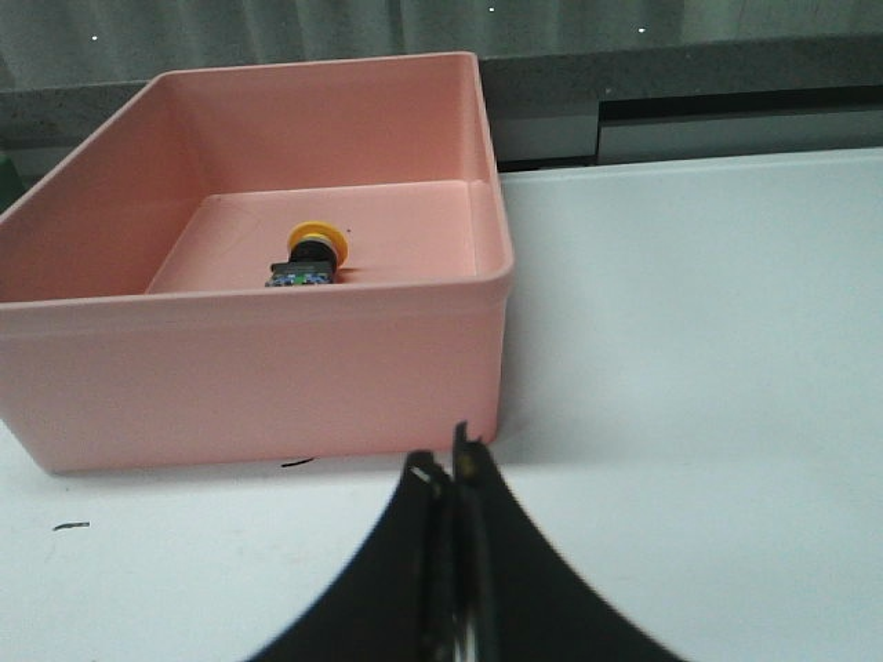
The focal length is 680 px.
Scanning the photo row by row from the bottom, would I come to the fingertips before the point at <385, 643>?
No

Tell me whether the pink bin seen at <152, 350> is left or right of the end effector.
Left

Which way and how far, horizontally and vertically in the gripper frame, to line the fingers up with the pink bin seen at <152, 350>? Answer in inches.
4.6 inches to the left / 1.5 inches down

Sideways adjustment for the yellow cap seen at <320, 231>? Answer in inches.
3.1 inches to the left

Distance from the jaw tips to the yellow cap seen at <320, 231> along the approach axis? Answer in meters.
0.322 meters

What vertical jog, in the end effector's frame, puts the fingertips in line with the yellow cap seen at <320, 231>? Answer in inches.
1.2 inches down

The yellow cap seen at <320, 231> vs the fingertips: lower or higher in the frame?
Higher

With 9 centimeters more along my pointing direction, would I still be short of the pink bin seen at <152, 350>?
Yes

